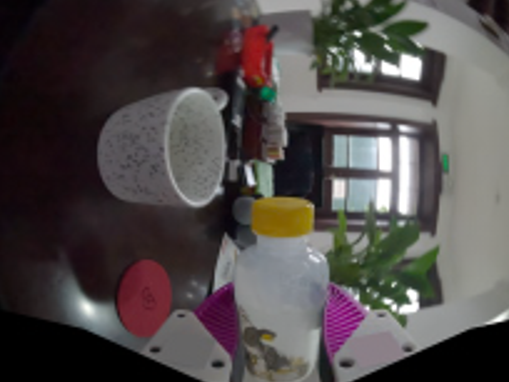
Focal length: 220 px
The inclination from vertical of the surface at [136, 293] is 88°.
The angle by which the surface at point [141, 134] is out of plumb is 2°.
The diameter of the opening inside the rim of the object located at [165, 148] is 8.7 cm.
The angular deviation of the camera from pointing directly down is 74°.
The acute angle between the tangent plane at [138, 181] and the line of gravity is 0°.
